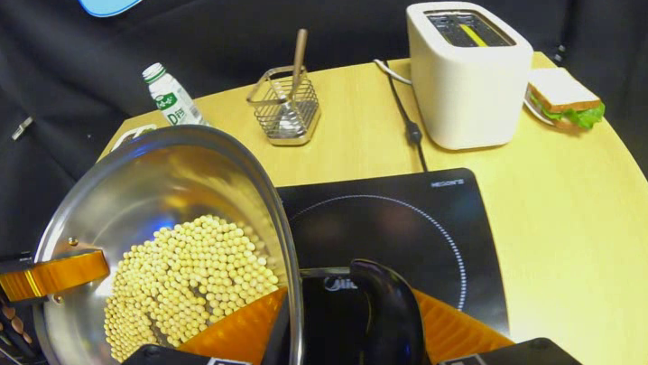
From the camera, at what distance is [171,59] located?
670 millimetres

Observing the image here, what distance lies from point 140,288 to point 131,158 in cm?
12.5

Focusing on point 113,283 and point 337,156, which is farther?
point 337,156

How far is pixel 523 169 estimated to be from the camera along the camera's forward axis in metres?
0.32

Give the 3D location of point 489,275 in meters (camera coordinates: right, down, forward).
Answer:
(0.145, 0.096, 0.215)

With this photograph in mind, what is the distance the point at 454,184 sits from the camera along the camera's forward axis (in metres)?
0.28

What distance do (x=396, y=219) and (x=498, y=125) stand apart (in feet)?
0.67

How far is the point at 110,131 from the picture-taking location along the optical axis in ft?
2.74

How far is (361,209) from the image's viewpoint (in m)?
0.30

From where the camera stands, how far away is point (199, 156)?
7.59 inches

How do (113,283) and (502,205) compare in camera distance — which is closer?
(113,283)

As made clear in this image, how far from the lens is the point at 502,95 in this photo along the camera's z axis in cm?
28.4

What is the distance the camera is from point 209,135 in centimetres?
17.7

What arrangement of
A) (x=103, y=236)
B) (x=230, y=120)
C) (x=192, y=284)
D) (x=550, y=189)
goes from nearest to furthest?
1. (x=192, y=284)
2. (x=103, y=236)
3. (x=550, y=189)
4. (x=230, y=120)

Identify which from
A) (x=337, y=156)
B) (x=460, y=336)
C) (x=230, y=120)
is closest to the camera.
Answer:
(x=460, y=336)

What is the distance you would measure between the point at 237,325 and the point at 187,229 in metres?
0.15

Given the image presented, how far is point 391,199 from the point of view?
29.4cm

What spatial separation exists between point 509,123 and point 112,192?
462 mm

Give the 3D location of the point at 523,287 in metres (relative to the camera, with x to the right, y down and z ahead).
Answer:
(0.206, 0.131, 0.232)

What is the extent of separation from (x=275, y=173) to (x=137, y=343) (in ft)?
1.10

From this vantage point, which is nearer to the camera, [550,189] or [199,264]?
[199,264]

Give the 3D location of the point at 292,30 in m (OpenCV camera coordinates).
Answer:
(-0.084, -0.434, 0.639)

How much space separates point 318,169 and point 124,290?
1.032 feet
